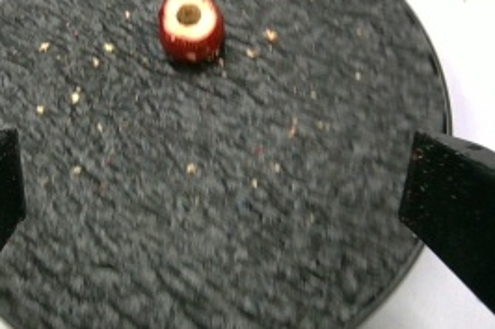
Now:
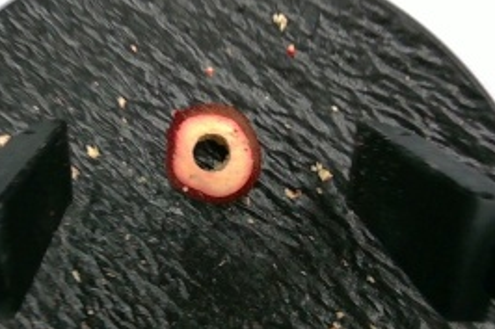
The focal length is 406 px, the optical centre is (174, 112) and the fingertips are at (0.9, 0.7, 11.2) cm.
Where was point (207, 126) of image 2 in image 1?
out of view
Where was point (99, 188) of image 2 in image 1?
[112, 68]
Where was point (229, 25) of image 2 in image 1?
out of view
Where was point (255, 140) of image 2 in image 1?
[220, 12]
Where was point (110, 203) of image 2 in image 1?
[121, 77]
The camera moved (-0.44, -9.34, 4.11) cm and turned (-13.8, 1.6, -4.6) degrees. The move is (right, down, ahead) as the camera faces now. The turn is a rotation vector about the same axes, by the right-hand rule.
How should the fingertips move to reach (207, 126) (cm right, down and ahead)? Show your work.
In image 1: out of view, so can't triangulate
Depth by eye: about 11.8 cm
Right of the camera = (x - centre x) * depth / focal length = (207 - 174) * 11.8 / 406 = 1.0 cm
Down from the camera = (y - centre y) * depth / focal length = (126 - 112) * 11.8 / 406 = 0.4 cm
Offset = (right, down, depth) - fingertips = (1.0, 0.4, 11.8) - (0.9, 0.7, 11.2) = (0.1, -0.3, 0.6) cm
Would the fingertips close on that exact spot? maybe
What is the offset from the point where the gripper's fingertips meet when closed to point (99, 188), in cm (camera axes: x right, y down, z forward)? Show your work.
In image 1: (112, 68)
Lens distortion: small
Without the rotation = (112, 68) rotated by (13.8, -1.6, 4.6) degrees = (104, -42)
Parallax in y = -42 - 188 = -230 px
Pixels from centre = -42 - 112 = -154 px
Depth = (focal length * move down - pixels from centre * move ahead) / parallax = (406 * (-9.34) - (-154) * 4.11) / (-230) = (-3792.04 - (-632.94)) / (-230) = -3159.1 / (-230) = 13.7 cm
Right of the camera = (x - centre x) * depth / focal length = (99 - 174) * 13.7 / 406 = -2.5 cm
Down from the camera = (y - centre y) * depth / focal length = (188 - 112) * 13.7 / 406 = 2.6 cm
Offset = (right, down, depth) - fingertips = (-2.5, 2.6, 13.7) - (0.9, 0.7, 11.2) = (-3.4, 1.9, 2.5) cm
Would the fingertips close on that exact spot? no
